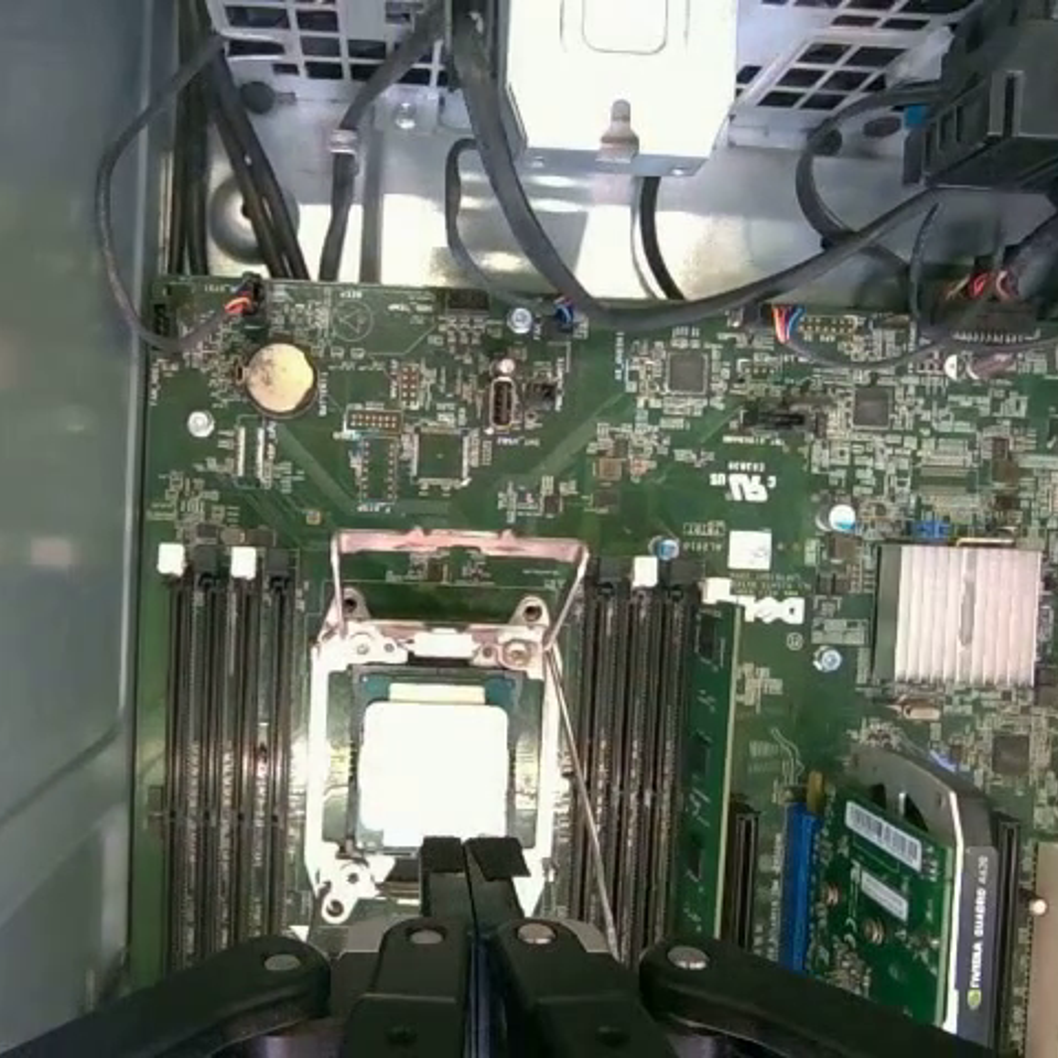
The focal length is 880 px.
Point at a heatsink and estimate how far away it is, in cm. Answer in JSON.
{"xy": [955, 616], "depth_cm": 26.3}
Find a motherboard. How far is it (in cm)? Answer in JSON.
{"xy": [710, 616], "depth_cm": 25.4}
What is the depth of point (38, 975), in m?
0.209
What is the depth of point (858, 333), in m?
0.269
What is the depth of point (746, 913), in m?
0.272
